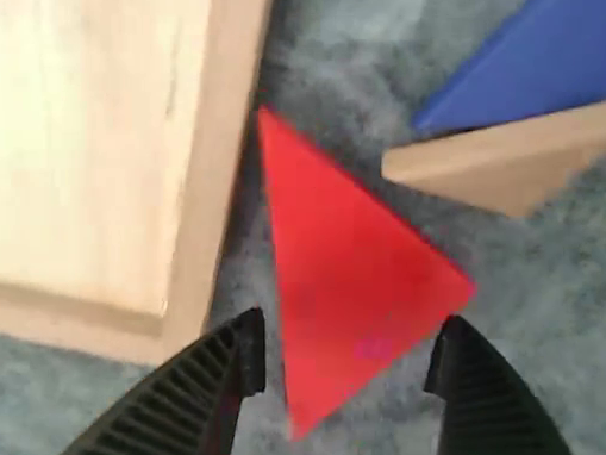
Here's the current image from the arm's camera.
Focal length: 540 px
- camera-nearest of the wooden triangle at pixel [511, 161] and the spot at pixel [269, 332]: wooden triangle at pixel [511, 161]
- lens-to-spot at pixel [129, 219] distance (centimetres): 13
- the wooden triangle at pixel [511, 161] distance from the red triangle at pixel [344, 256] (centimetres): 4
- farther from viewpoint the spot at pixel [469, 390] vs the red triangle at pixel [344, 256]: red triangle at pixel [344, 256]
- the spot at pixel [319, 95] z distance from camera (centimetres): 12
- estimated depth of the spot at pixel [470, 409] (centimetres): 10
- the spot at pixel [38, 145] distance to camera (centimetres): 13
